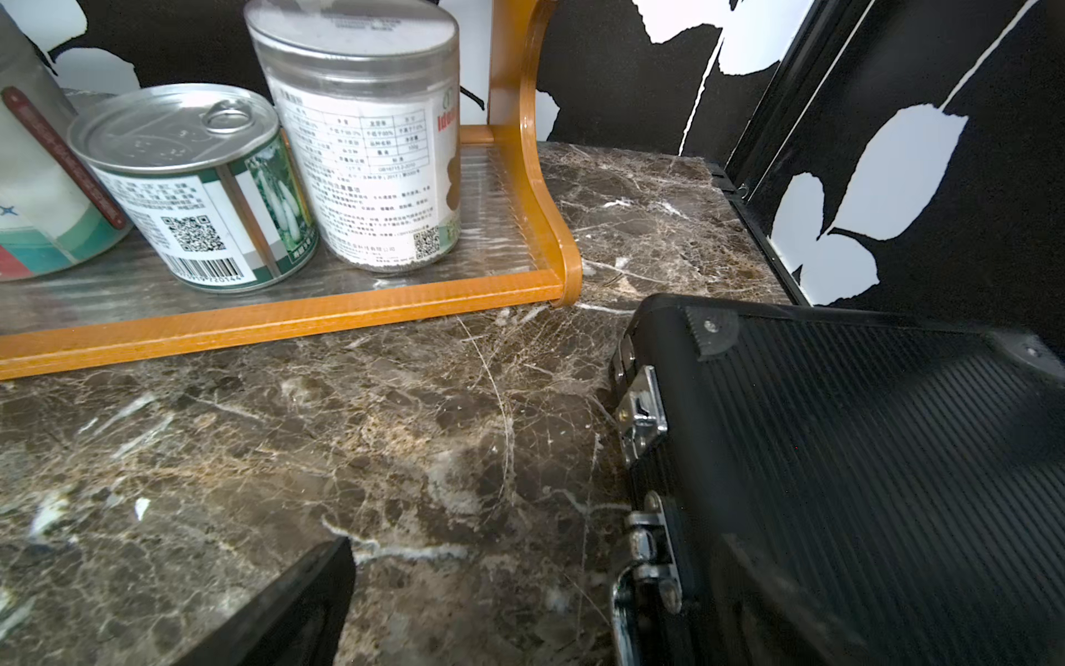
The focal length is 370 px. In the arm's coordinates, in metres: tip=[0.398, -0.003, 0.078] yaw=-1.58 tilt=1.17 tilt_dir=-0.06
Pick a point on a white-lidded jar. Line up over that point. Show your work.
White-lidded jar: at (360, 61)
Where the gripper would land: (511, 600)
Offset right in the picture ≈ -0.069 m
Offset up in the picture ≈ 0.141 m
Picture right, in the arm's axes = (cos(yaw), sin(yaw)) = (cos(-1.58), sin(-1.58)) = (-0.009, -1.000)
Picture up, in the arm's axes = (-sin(yaw), cos(yaw)) = (1.000, -0.009)
Move = offset right * picture right + offset up * picture up = -0.069 * (-0.009, -1.000) + 0.141 * (1.000, -0.009) = (0.142, 0.068) m
Goal = tip + move = (0.398, -0.003) + (0.142, 0.068) = (0.540, 0.065) m
Length of the move = sqrt(0.142^2 + 0.068^2) = 0.157 m
Lined up to begin with (within 0.02 m)? 0.157 >= 0.02, so no
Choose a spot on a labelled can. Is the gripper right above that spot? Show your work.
Labelled can: at (183, 149)
Where the gripper would land: (511, 600)
Offset right in the picture ≈ -0.148 m
Offset up in the picture ≈ 0.136 m
Picture right, in the arm's axes = (cos(yaw), sin(yaw)) = (cos(-1.58), sin(-1.58)) = (-0.009, -1.000)
Picture up, in the arm's axes = (-sin(yaw), cos(yaw)) = (1.000, -0.009)
Move = offset right * picture right + offset up * picture up = -0.148 * (-0.009, -1.000) + 0.136 * (1.000, -0.009) = (0.137, 0.147) m
Goal = tip + move = (0.398, -0.003) + (0.137, 0.147) = (0.535, 0.144) m
Length of the move = sqrt(0.137^2 + 0.147^2) = 0.201 m
Lined up (within 0.02 m)? 0.201 >= 0.02, so no
